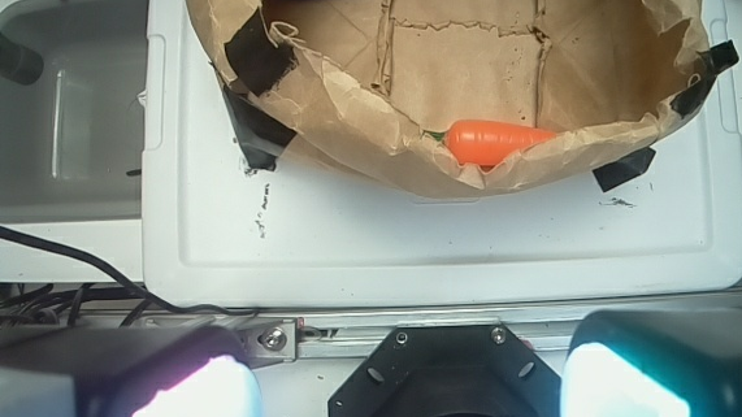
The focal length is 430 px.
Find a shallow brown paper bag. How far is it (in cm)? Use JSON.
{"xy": [339, 117], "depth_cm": 16.9}
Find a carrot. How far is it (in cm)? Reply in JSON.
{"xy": [494, 140], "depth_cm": 26.4}
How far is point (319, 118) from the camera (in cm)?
17.4
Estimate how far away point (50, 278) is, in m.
0.289
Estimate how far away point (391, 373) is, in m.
0.258
